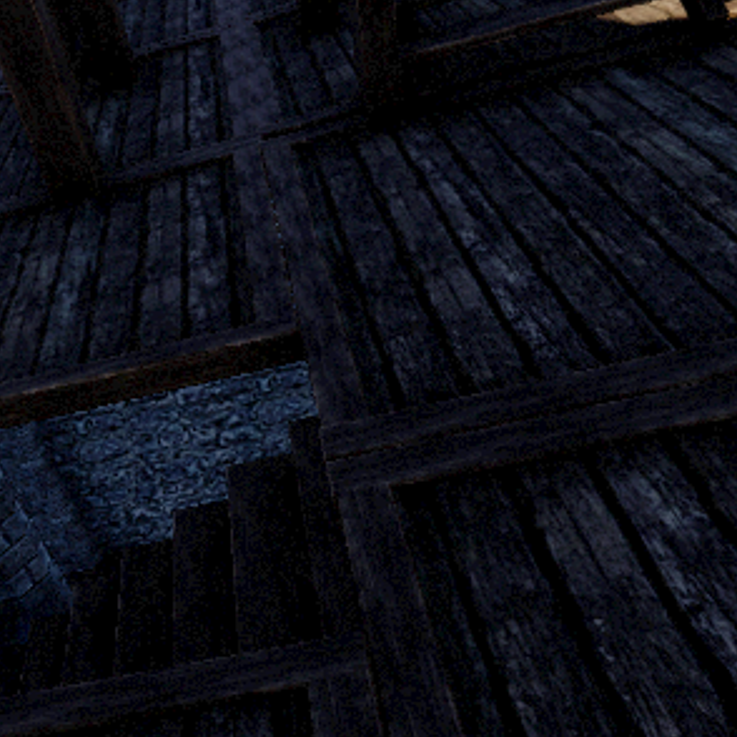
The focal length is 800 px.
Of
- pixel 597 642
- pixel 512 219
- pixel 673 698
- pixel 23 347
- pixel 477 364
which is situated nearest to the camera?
pixel 673 698

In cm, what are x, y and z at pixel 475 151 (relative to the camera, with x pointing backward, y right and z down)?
(-443, 49, -105)

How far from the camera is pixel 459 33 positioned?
4.90 m

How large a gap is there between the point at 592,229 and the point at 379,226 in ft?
3.01

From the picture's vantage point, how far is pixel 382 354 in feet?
10.1

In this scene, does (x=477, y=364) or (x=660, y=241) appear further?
(x=660, y=241)

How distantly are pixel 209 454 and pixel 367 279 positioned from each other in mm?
12262

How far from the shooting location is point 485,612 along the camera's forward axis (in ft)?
6.71

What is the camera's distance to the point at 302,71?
6.10 m

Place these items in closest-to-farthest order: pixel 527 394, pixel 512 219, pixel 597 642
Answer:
pixel 597 642, pixel 527 394, pixel 512 219

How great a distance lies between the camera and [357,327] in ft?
10.6

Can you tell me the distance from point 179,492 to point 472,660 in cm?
1436

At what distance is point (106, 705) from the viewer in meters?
1.87

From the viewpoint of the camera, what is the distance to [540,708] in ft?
5.95

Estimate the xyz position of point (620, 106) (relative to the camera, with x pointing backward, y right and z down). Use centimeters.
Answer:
(-457, 121, -126)

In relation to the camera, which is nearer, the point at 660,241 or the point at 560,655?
the point at 560,655

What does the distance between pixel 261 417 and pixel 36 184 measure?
998 cm

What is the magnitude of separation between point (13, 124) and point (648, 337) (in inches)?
217

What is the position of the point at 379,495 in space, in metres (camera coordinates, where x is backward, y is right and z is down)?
(-2.40, 0.02, 0.39)

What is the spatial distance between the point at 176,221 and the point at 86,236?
53 centimetres

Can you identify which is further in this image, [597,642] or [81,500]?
[81,500]

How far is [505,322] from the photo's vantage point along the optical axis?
3.15 m

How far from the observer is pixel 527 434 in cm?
254
